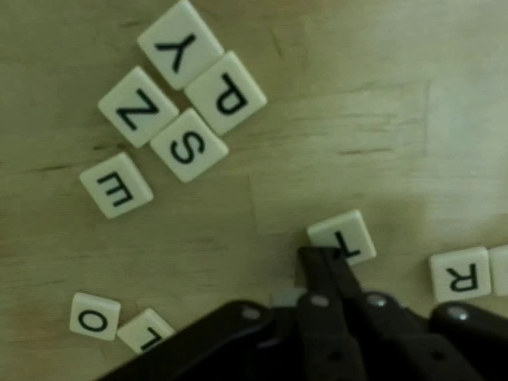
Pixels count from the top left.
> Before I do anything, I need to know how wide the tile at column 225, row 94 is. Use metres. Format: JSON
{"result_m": 0.019}
